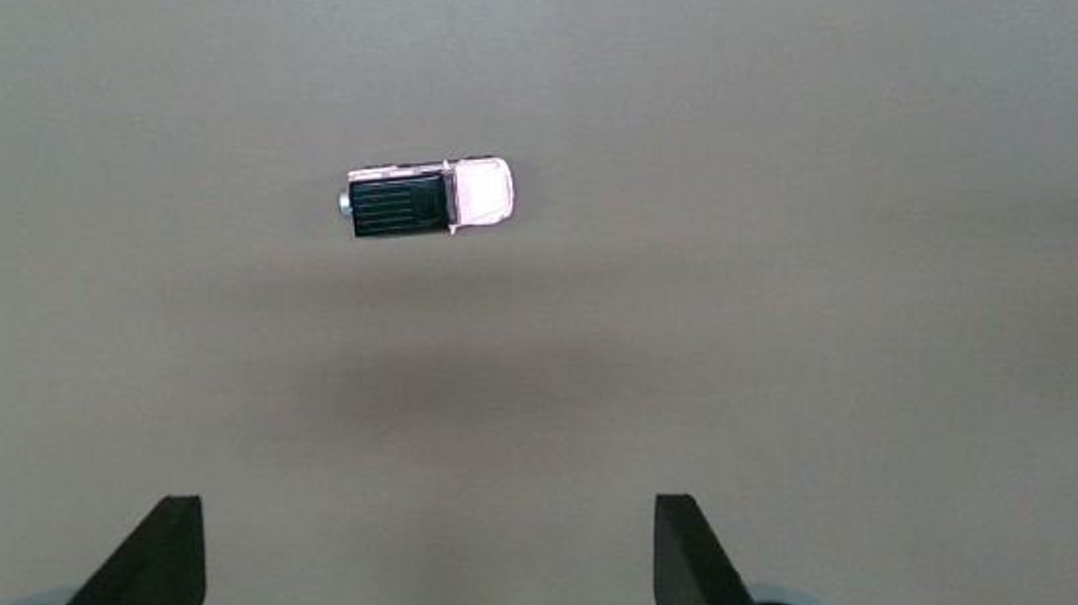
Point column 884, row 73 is 0 centimeters above the floor.
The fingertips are 46 centimeters off the floor.
